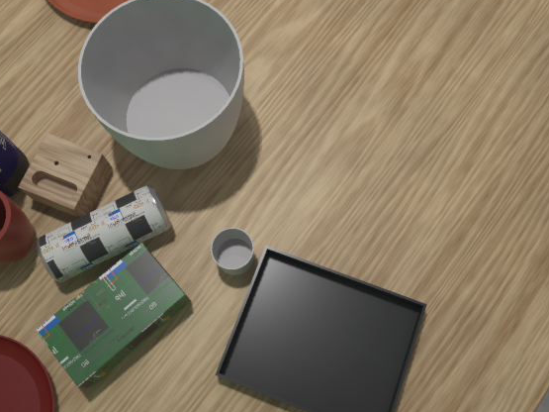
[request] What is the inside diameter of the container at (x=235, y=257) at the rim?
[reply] about 0.04 meters
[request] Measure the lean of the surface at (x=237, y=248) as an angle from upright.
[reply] about 90 deg
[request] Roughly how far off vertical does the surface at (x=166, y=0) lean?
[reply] about 2 deg
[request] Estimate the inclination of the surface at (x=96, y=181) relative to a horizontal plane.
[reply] about 90 deg
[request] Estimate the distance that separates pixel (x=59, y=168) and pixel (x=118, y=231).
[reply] about 0.10 meters
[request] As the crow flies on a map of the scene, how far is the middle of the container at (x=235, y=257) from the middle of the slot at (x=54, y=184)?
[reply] about 0.20 meters
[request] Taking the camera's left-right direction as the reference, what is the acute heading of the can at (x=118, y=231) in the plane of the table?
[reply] about 27 deg
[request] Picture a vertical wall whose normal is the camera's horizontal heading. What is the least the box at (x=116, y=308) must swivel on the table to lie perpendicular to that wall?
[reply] about 52 deg
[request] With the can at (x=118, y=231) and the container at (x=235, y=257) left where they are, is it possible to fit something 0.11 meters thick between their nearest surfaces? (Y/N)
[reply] N
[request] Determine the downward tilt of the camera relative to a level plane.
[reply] about 73 deg
